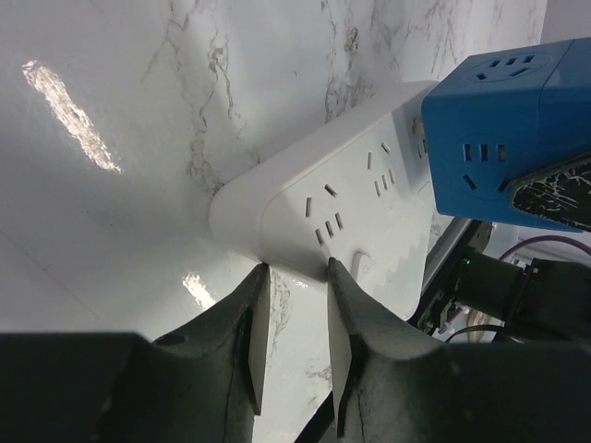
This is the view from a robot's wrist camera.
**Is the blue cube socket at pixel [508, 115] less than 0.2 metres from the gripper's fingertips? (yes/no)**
yes

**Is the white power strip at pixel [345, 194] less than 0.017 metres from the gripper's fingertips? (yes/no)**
no

